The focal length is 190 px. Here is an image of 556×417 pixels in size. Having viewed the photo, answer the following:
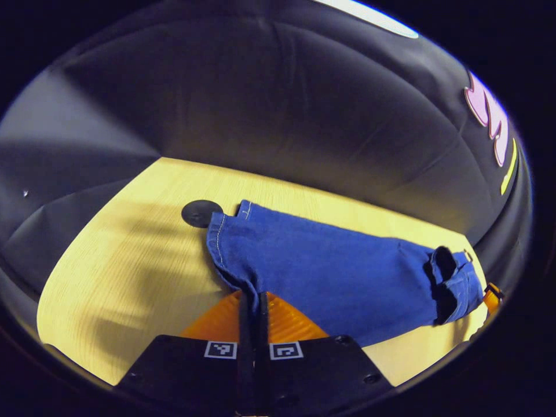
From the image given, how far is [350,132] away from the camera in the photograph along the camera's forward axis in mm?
220

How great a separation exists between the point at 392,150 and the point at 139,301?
0.38 metres

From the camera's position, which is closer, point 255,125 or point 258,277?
point 258,277

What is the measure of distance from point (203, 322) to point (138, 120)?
0.989 ft

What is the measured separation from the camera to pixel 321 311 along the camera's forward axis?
14.8 cm

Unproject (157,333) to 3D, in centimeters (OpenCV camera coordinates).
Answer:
(-9.6, 12.0, 9.6)

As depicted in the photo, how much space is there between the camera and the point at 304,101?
184 millimetres

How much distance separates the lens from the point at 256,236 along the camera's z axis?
19.6 centimetres

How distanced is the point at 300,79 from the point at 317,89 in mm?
24

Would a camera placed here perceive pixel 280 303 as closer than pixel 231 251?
Yes

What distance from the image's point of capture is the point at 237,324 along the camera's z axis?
7.8 centimetres

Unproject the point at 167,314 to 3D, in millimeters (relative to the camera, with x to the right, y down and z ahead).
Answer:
(-92, 105, 114)

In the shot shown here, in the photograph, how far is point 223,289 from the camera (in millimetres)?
150

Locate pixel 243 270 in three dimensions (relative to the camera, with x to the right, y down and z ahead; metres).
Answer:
(-0.030, 0.064, 0.159)

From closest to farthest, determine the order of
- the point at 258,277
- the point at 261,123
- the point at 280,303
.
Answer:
1. the point at 280,303
2. the point at 258,277
3. the point at 261,123

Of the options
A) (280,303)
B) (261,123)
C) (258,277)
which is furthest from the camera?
(261,123)

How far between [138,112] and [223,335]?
1.015 ft

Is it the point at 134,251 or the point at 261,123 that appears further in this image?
the point at 261,123

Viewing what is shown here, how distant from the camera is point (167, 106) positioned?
7.08 inches

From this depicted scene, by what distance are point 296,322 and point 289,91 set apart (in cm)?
24.1

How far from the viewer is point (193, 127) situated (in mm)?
217

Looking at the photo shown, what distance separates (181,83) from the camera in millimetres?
152

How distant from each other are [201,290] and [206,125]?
0.751ft
